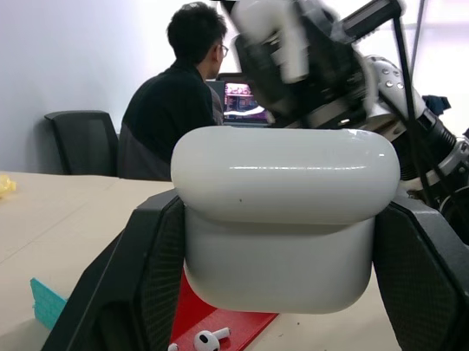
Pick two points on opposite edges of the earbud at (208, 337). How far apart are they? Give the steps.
True size: about 1.7 cm
Edge pixels: (200, 332), (219, 345)
Size in the image = sqrt((219 - 200)^2 + (345 - 332)^2) = 23 px
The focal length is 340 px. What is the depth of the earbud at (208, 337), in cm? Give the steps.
Distance = focal length * true size / size in the image = 340 * 1.7 / 23 = 25.1 cm
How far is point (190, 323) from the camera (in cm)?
27.4
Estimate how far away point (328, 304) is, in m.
0.087
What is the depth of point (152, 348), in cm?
6.5
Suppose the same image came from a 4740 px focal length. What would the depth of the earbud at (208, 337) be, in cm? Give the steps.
Distance = focal length * true size / size in the image = 4740 * 1.7 / 23 = 350.3 cm
